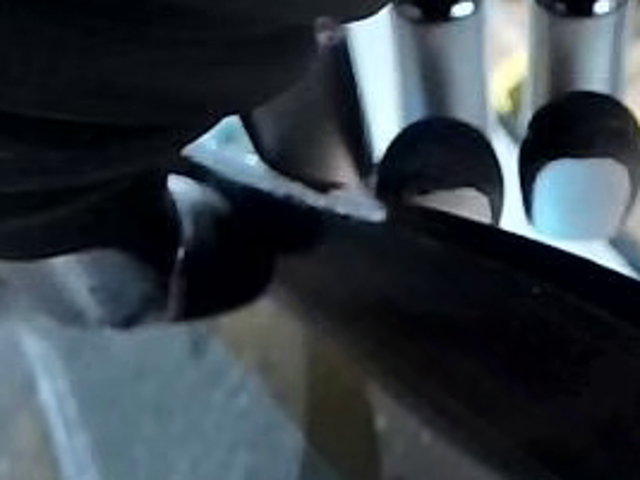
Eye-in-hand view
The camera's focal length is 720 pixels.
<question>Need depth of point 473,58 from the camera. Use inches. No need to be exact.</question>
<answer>5in</answer>
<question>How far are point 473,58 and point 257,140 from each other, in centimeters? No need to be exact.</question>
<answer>4cm</answer>
